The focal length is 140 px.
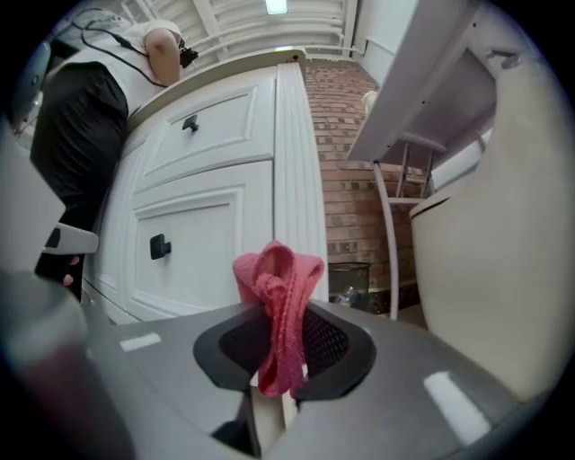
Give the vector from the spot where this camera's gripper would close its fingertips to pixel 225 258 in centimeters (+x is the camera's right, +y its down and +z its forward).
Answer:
(-6.0, -2.2, 2.9)

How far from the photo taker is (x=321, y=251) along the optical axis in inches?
5.00

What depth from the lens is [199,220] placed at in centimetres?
14.6

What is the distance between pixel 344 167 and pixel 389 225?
1.229ft

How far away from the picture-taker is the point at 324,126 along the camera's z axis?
712 millimetres

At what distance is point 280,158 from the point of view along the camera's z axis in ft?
0.481

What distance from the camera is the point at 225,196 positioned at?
0.145 metres

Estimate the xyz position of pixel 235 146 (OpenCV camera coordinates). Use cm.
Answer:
(-7.0, -10.9, 15.6)

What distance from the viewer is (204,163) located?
0.515 ft

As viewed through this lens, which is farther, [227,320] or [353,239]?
[353,239]

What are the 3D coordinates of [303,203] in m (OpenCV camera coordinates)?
(0.015, -0.026, 0.136)

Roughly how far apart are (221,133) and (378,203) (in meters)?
0.711

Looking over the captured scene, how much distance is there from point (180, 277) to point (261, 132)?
216 millimetres

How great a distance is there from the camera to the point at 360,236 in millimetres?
589

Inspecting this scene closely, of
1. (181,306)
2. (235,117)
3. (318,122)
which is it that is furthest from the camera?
(318,122)

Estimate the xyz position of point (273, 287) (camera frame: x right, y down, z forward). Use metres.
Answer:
(-0.009, 0.036, 0.079)

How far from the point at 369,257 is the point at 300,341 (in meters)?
0.609

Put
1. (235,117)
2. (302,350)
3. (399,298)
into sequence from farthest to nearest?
1. (399,298)
2. (235,117)
3. (302,350)

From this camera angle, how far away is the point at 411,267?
0.542 metres

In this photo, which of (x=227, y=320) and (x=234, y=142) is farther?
(x=234, y=142)

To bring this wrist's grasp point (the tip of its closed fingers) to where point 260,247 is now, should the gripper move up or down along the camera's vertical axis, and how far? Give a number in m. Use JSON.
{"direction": "up", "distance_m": 0.035}

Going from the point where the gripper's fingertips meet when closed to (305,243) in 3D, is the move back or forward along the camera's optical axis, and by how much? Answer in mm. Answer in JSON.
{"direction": "forward", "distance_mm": 23}

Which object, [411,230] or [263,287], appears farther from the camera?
[411,230]

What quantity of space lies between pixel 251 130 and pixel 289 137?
5.8cm

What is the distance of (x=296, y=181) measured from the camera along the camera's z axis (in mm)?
140

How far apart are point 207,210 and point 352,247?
1.953 feet

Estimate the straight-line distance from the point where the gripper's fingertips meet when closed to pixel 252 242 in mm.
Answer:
57
